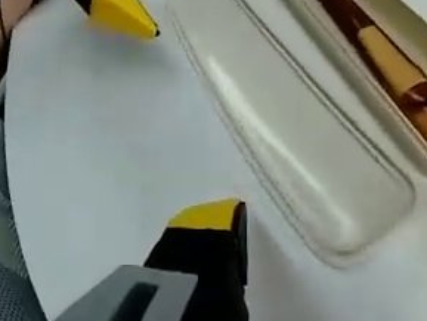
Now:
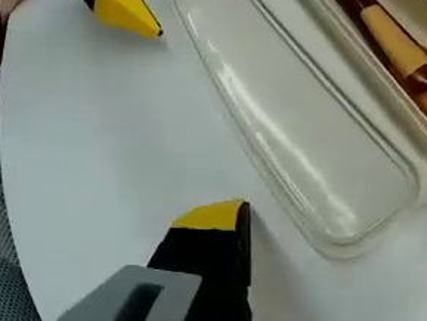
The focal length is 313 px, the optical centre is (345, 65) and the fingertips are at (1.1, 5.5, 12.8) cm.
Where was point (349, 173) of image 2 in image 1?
[347, 185]
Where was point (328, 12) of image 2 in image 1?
[325, 32]
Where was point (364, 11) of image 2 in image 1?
[361, 31]
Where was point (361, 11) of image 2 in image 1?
[358, 31]
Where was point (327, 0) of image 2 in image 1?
[324, 20]
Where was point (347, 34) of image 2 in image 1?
[344, 53]
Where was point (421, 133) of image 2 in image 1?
[416, 148]
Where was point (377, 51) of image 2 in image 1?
[373, 69]
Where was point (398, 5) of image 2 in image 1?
[394, 25]
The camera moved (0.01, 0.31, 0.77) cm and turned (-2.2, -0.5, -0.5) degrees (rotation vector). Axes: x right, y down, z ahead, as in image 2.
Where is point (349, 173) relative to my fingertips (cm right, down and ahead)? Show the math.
In image 1: (347, 185)
Lens distortion: small
Corrected for the turn = (347, 185) rotated by (2.2, 0.5, 0.5) degrees = (349, 171)
Parallax in y = 171 - 173 = -2 px, too small to triangulate
Depth: about 13.4 cm
Right of the camera: about 0.2 cm
Down from the camera: about 4.9 cm
From the fingertips = (right, down, depth) - fingertips = (0.2, 4.9, 13.4) - (1.1, 5.5, 12.8) = (-0.9, -0.6, 0.6) cm
Would closing now pinch that exact spot? maybe
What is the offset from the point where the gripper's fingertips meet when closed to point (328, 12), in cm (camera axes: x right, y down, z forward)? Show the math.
In image 1: (325, 32)
Lens distortion: small
Corrected for the turn = (325, 32) rotated by (2.2, 0.5, 0.5) degrees = (328, 20)
Parallax in y = 20 - 12 = 8 px, too small to triangulate
Depth: about 16.4 cm
Right of the camera = (x - centre x) * depth / focal length = (328 - 345) * 16.4 / 313 = -0.9 cm
Down from the camera = (y - centre y) * depth / focal length = (12 - 65) * 16.4 / 313 = -2.8 cm
From the fingertips = (right, down, depth) - fingertips = (-0.9, -2.8, 16.4) - (1.1, 5.5, 12.8) = (-2.0, -8.3, 3.6) cm
Would closing now pinch that exact spot? no
